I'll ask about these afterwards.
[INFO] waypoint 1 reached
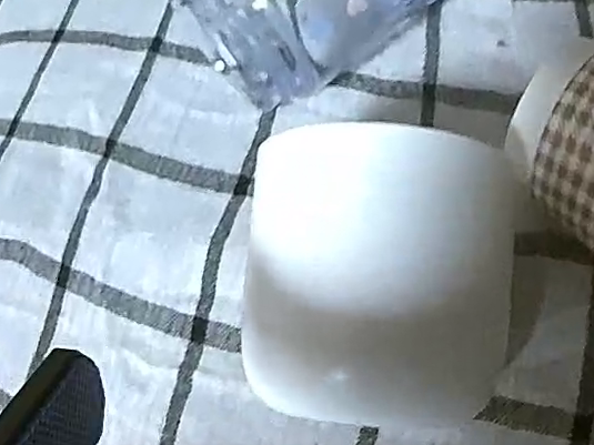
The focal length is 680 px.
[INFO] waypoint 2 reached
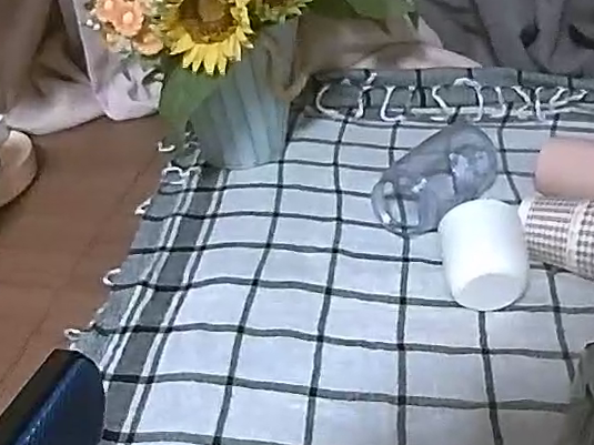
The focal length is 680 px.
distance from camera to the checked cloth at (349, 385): 17.6 inches.
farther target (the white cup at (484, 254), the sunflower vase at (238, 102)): The sunflower vase.
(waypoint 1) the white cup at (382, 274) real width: 2.5 inches.
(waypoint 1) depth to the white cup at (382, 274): 5.6 inches.
